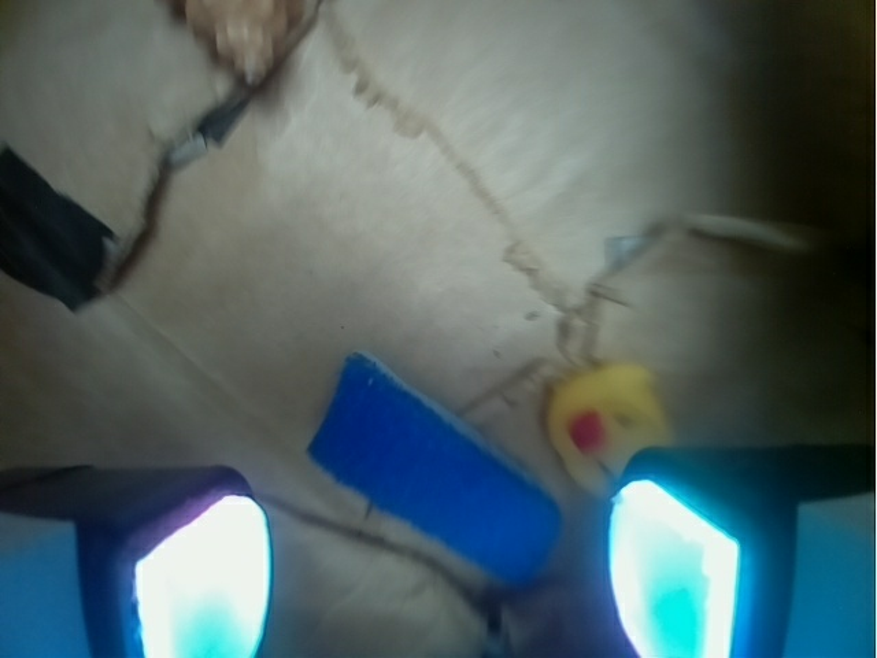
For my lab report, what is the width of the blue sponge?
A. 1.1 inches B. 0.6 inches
A. 1.1 inches

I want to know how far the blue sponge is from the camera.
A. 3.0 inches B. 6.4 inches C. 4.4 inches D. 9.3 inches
C. 4.4 inches

